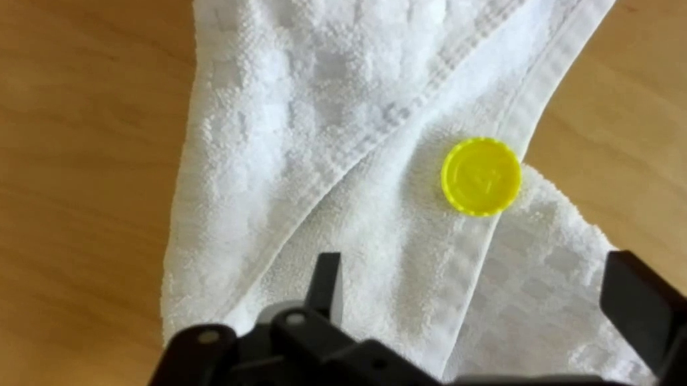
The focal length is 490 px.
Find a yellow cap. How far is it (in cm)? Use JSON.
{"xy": [479, 174], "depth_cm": 18.9}
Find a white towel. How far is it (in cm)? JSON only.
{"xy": [370, 63], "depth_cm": 15.7}
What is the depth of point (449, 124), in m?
0.192
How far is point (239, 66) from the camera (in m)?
0.150
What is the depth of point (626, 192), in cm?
22.0
